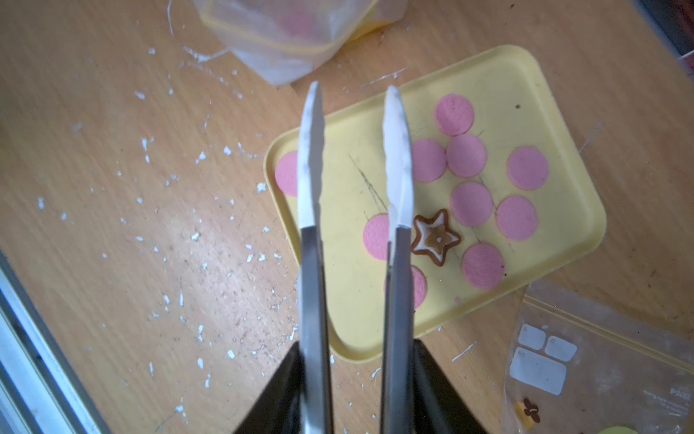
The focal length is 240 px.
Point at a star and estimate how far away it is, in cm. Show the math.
Pixel: (435, 238)
Edge pixels: (418, 254), (448, 216)
Size in pixels = √((448 − 418)² + (254 − 216)²) = 48 px
Real size ≈ 4.6 cm
Distance from the camera = focal length × real size ÷ size in pixels = 240 × 4.6 ÷ 48 = 23.0 cm
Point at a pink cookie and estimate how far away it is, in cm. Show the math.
Pixel: (471, 198)
Edge pixels: (454, 191), (489, 216)
Size in pixels = √((489 − 454)² + (216 − 191)²) = 43 px
Real size ≈ 4.4 cm
Distance from the camera = focal length × real size ÷ size in pixels = 240 × 4.4 ÷ 43 = 24.6 cm
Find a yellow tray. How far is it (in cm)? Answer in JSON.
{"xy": [500, 79], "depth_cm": 26.7}
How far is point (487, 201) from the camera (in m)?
0.25
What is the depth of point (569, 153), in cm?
25.9
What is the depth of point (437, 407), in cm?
6.4
